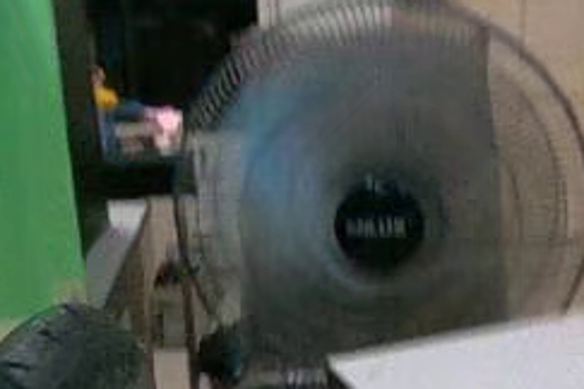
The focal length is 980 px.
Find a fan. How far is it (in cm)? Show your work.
Pixel: (376, 214)
Endpoints: (179, 213), (575, 124)
Apparent span = sqrt((575 - 179)^2 + (213 - 124)^2) = 406 px
Actual span ≈ 42.8 cm
Distance = focal length * actual span / apparent span = 980 * 42.8 / 406 = 103.3 cm
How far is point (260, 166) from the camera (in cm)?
98.7
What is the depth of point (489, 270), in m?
1.003
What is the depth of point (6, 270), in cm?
73.7
